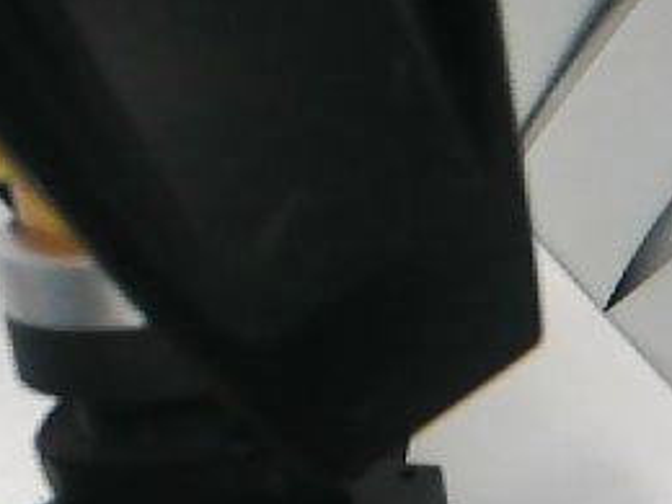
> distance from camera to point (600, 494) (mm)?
519 millimetres.
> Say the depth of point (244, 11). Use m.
Approximately 0.065 metres.
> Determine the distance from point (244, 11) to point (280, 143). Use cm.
Approximately 0.8 centimetres.
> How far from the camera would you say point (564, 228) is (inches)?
Its depth is about 22.6 inches.
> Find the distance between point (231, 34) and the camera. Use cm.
I'd say 6.5 centimetres.
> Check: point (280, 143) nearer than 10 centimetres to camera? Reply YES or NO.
YES.
